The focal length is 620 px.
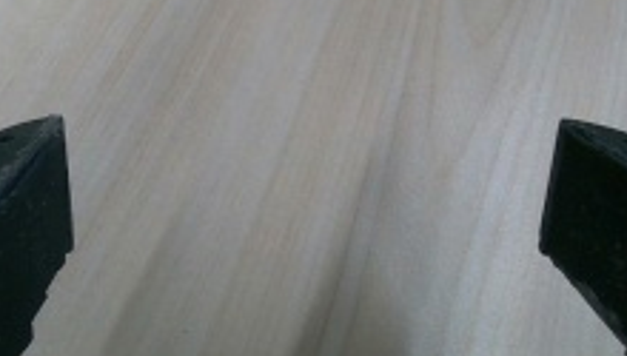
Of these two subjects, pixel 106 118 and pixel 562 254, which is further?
pixel 106 118

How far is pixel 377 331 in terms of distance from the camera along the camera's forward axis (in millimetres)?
134

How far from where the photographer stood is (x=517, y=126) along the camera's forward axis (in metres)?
0.158

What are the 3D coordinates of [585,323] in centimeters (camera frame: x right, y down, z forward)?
(5.8, 3.1, 14.3)

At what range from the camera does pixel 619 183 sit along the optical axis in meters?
0.085

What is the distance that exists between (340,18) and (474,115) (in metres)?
0.042

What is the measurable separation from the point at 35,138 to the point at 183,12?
82 millimetres

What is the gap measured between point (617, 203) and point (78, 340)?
9.8 cm

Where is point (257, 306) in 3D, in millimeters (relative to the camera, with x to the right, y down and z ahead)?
(-12, 26, 131)

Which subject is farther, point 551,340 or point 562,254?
point 551,340

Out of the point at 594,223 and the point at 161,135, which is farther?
the point at 161,135

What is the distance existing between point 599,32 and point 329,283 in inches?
4.12

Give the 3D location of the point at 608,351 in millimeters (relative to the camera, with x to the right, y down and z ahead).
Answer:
(62, 36, 142)

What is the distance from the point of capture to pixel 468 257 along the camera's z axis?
0.144 meters

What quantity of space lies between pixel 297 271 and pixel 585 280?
0.060 meters

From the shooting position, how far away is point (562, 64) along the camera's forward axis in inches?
6.60

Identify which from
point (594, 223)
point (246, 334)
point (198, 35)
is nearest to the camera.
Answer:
point (594, 223)

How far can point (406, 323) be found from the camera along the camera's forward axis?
0.136 meters

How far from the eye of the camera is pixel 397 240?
14.2cm

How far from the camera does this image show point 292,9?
0.521 feet

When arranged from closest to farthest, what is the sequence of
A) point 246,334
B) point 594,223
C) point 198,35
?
point 594,223 < point 246,334 < point 198,35

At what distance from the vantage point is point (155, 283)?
0.424ft

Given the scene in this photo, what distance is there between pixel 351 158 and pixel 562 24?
7.4 cm
